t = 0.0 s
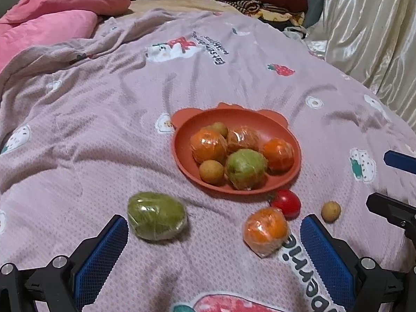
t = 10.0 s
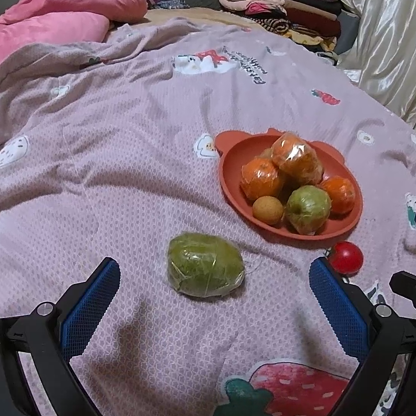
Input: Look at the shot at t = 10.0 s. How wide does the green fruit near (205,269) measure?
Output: My estimate is 50 millimetres.
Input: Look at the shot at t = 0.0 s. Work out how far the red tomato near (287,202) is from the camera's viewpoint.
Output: I'd say 206 millimetres.
